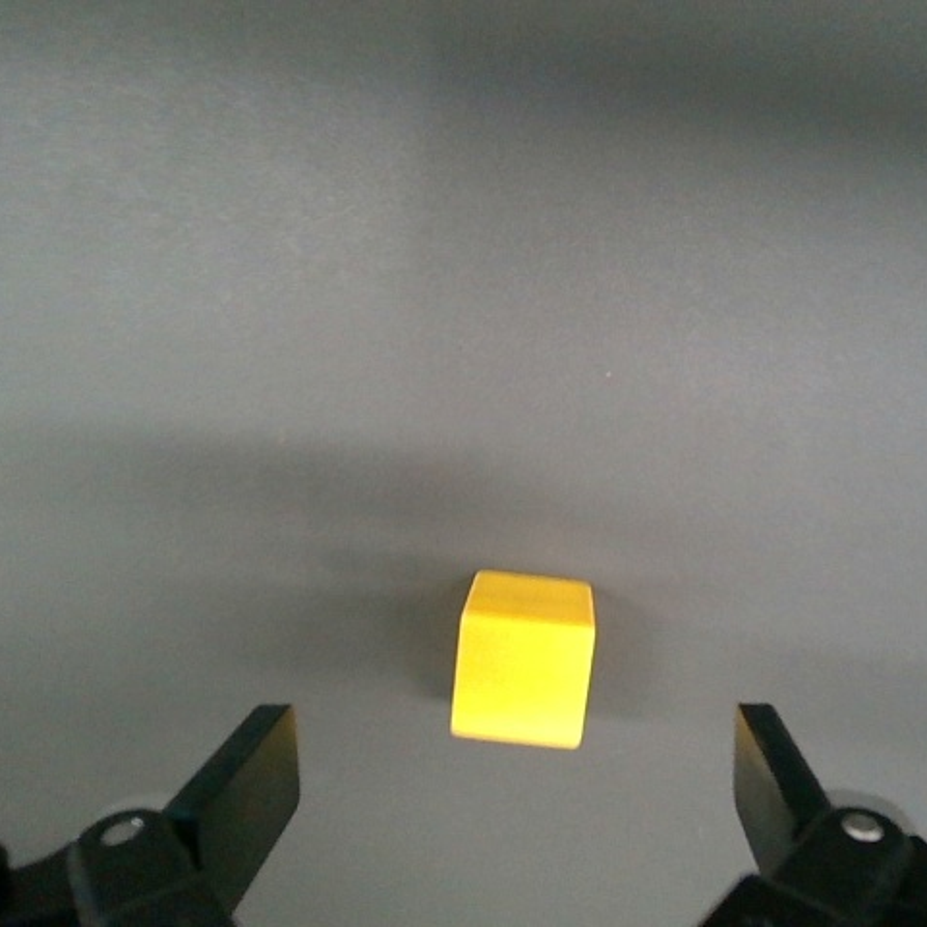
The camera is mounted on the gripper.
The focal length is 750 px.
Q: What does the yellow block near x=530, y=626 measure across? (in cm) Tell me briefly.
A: Measured across, the yellow block near x=530, y=626 comes to 5 cm.
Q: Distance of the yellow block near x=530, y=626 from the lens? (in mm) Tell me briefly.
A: The distance between the lens and the yellow block near x=530, y=626 is 268 mm.
